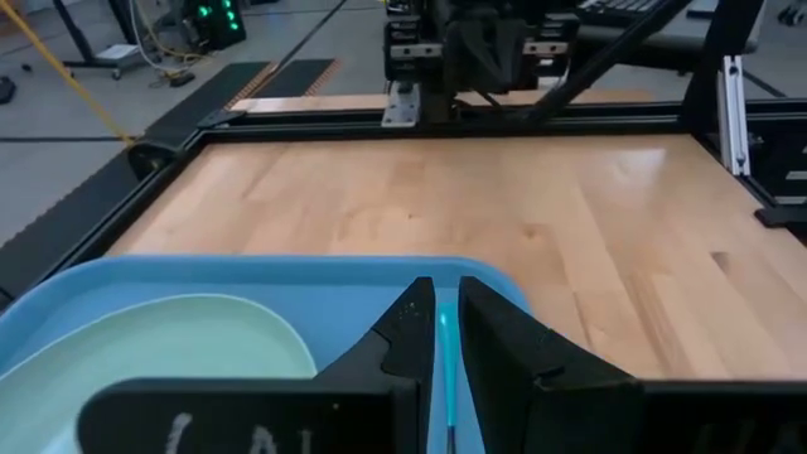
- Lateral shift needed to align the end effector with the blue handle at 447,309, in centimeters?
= right 2.4
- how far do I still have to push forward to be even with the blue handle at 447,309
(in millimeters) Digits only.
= 214
